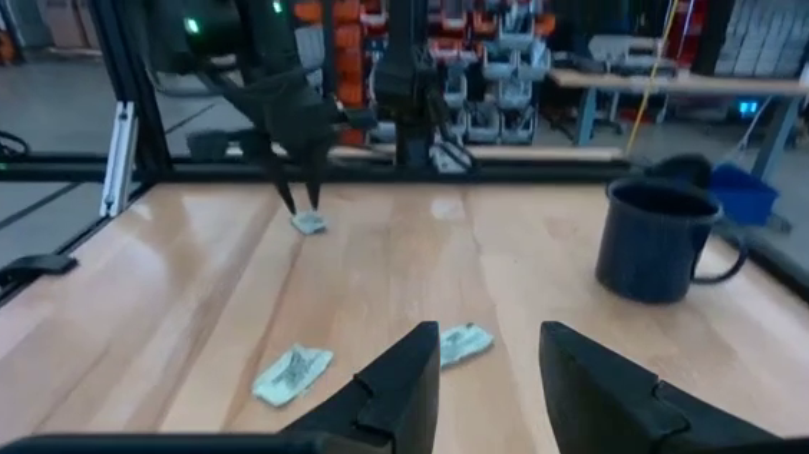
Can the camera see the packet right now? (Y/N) Y.
